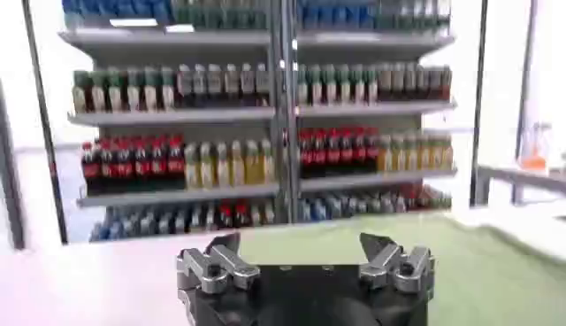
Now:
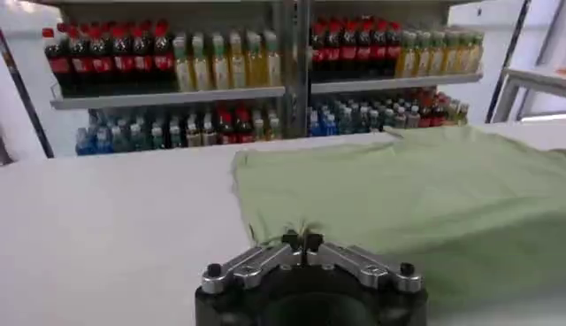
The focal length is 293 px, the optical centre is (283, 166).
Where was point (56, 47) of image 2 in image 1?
[90, 156]
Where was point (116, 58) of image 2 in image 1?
[136, 164]
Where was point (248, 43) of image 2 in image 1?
[247, 150]
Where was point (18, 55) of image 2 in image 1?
[60, 163]
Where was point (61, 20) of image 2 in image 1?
[98, 136]
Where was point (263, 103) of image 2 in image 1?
[261, 200]
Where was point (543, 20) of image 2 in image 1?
[509, 123]
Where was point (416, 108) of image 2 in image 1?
[401, 199]
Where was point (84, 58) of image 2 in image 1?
[111, 164]
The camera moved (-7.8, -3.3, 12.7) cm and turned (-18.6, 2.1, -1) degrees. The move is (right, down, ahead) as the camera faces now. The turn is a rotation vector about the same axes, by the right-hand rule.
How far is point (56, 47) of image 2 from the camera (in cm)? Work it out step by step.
In image 1: (90, 156)
Lens distortion: small
Corrected for the turn = (90, 156) rotated by (18.6, -2.1, 1) degrees = (61, 51)
Parallax in x = 61 - 56 = 5 px, too small to triangulate
Depth ~ 102.2 cm
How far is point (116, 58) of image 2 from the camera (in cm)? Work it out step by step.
In image 1: (136, 164)
Lens distortion: small
Corrected for the turn = (136, 164) rotated by (18.6, -2.1, 1) degrees = (114, 61)
Parallax in y = 61 - 58 = 3 px, too small to triangulate
Depth ~ 106.9 cm
